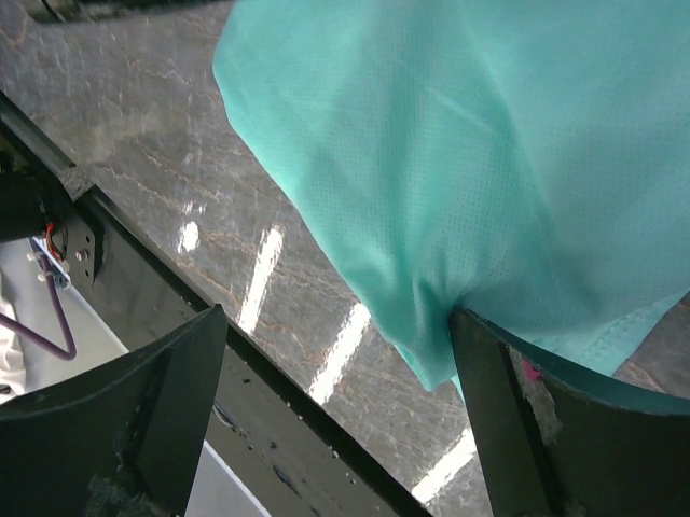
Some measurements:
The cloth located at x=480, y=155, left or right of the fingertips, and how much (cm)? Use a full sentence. Taken left-right from the claw, the cloth located at x=480, y=155 is located 4 centimeters to the right.
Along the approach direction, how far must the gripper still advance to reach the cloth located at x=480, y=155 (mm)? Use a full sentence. Depth-wise, along the approach, the cloth located at x=480, y=155 lies in front of the fingers by 28 millimeters.
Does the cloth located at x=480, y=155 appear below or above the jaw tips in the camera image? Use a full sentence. The cloth located at x=480, y=155 appears above the jaw tips in the camera image.
